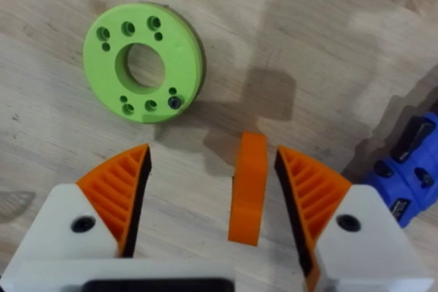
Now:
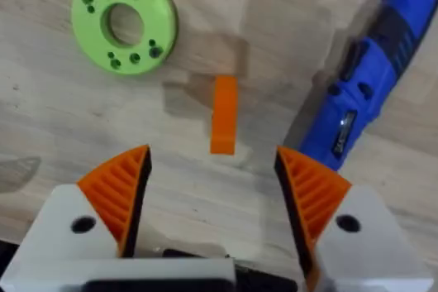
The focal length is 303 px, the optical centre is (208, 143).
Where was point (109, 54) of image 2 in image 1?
[122, 97]
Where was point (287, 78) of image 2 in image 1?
[325, 143]
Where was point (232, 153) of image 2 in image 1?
[254, 242]
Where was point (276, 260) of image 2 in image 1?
out of view
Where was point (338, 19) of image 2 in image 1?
[397, 85]
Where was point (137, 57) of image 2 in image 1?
[154, 104]
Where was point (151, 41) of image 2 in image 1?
[172, 90]
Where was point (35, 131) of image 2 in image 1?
[32, 166]
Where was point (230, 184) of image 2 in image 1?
[242, 248]
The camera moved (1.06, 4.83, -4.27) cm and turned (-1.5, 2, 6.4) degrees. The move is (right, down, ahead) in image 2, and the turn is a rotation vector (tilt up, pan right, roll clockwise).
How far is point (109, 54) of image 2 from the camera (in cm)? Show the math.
Match in image 1: (122, 97)
Lens distortion: small
Without the rotation = (122, 97) rotated by (1.5, -2, -6.4) degrees = (105, 99)
Shift in y = 99 - 54 = 45 px
Pixels from centre = 99 - 143 = -44 px
Depth = (focal length * move down - pixels from centre * move ahead) / shift = (303 * 4.83 - (-44) * (-4.27)) / 45 = (1463.49 - 187.88) / 45 = 1275.61 / 45 = 28.3 cm
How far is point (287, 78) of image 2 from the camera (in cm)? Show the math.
Match in image 1: (325, 143)
Lens distortion: small
Without the rotation = (325, 143) rotated by (1.5, -2, -6.4) degrees = (312, 123)
Shift in y = 123 - 78 = 45 px
Pixels from centre = 123 - 143 = -20 px
Depth = (focal length * move down - pixels from centre * move ahead) / shift = (303 * 4.83 - (-20) * (-4.27)) / 45 = (1463.49 - 85.4) / 45 = 1378.09 / 45 = 30.6 cm
